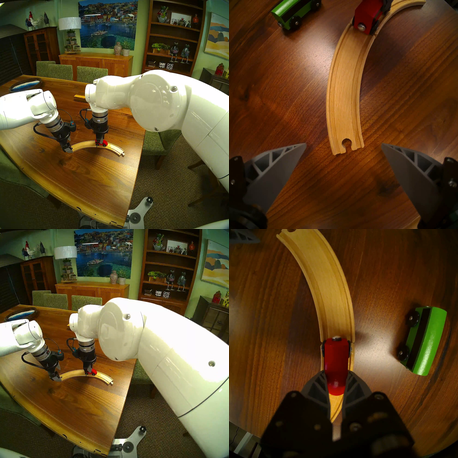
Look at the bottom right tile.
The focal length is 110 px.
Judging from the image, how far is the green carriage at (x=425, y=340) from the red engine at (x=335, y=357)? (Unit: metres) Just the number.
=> 0.091
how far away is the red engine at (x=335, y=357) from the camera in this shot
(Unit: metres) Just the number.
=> 0.102
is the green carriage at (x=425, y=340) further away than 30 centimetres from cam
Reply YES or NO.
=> NO
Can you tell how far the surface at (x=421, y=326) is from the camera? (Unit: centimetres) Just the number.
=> 11.4
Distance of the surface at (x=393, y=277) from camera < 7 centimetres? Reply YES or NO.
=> NO
